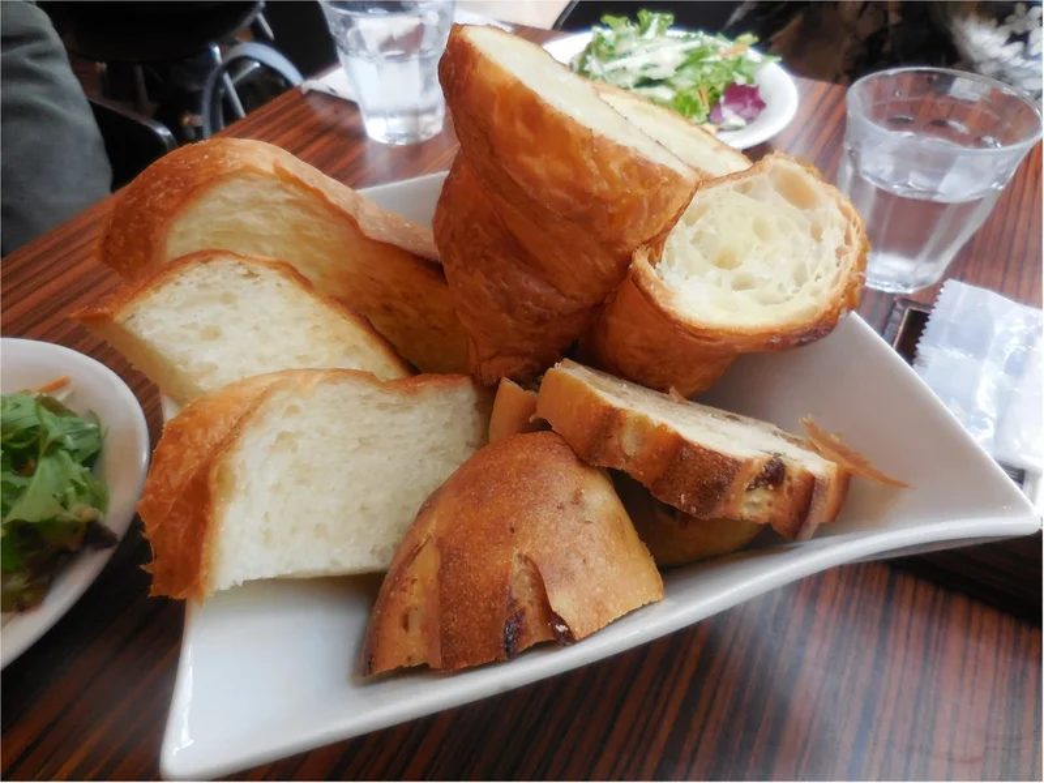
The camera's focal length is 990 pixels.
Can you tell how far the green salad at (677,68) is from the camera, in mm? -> The green salad at (677,68) sits about 546 mm away.
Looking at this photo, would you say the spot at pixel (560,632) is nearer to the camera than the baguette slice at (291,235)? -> yes
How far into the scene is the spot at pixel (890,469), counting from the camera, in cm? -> Depth: 27.6 cm.
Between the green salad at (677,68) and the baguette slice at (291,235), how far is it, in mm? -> roughly 303 mm
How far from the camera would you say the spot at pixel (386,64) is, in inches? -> That's 19.1 in.
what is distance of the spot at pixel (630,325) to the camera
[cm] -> It's roughly 29.1 cm from the lens.
